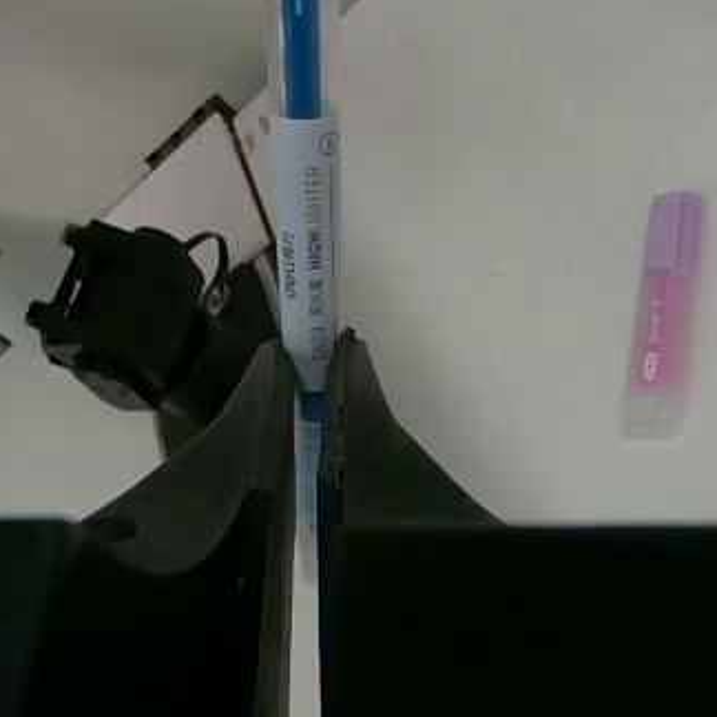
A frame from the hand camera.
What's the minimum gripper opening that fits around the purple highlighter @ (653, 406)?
23 mm.
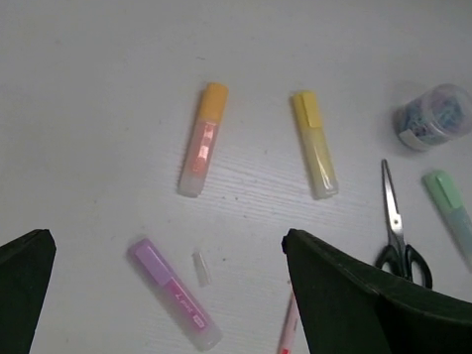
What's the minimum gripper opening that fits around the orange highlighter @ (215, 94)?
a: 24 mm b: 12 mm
a
